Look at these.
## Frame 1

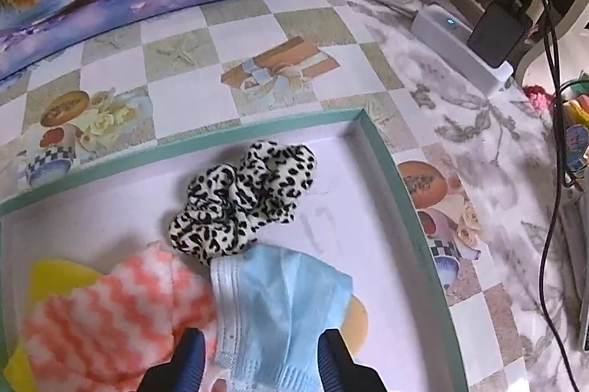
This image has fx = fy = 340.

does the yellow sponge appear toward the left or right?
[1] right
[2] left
[2] left
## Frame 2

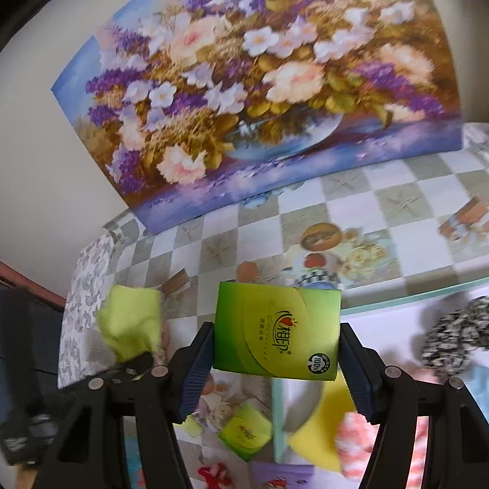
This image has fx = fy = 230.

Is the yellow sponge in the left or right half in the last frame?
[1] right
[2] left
[1] right
